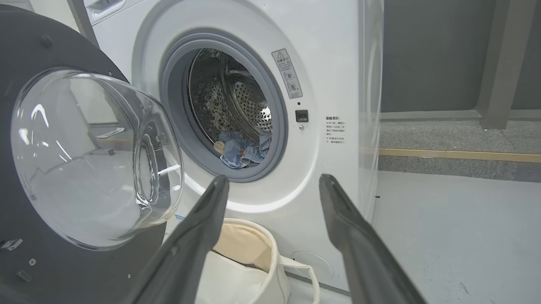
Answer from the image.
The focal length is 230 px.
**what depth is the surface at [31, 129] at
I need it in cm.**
Roughly 27.8 cm from the viewpoint.

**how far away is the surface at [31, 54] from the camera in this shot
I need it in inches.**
I'd say 11.1 in.

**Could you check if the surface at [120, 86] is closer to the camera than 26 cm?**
No.

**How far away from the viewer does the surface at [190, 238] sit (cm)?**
The depth is 7.1 cm.

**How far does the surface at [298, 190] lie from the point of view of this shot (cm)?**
Estimated at 47.8 cm.

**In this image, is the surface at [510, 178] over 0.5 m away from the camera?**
Yes.

